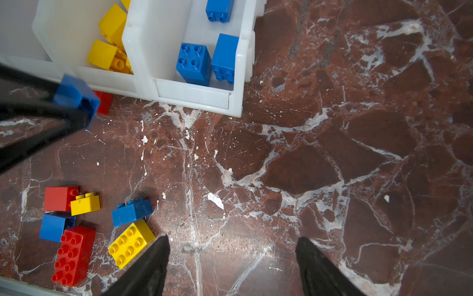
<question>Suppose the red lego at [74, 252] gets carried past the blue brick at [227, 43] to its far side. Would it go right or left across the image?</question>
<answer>right</answer>
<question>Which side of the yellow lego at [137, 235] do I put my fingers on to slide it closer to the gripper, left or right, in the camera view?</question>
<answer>left</answer>
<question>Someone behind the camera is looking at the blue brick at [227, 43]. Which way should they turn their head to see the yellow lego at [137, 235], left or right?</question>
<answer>left</answer>
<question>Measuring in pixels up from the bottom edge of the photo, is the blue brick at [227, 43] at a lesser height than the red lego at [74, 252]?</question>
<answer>no</answer>
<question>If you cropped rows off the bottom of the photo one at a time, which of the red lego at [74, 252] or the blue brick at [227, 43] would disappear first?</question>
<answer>the red lego</answer>
